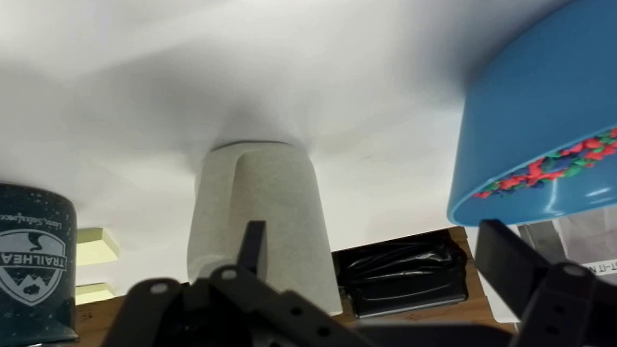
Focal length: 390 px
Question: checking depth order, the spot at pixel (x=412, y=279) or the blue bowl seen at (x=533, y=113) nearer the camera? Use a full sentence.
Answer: Looking at the spot at pixel (x=412, y=279) and the blue bowl seen at (x=533, y=113), the camera sits closer to the blue bowl seen at (x=533, y=113).

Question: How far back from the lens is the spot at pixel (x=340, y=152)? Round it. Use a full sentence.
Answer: The distance between the lens and the spot at pixel (x=340, y=152) is 27 cm.

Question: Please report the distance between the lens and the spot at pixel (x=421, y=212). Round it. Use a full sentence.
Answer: The camera's distance to the spot at pixel (x=421, y=212) comes out to 48 cm.

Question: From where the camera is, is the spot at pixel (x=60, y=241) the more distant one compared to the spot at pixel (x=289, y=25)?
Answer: yes

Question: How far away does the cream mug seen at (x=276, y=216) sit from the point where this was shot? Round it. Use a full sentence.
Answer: Looking through the camera, the cream mug seen at (x=276, y=216) is about 20 cm away.

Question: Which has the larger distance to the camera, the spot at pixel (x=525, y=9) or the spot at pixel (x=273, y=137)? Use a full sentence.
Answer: Comparing the spot at pixel (x=273, y=137) and the spot at pixel (x=525, y=9), the more distant object is the spot at pixel (x=273, y=137).

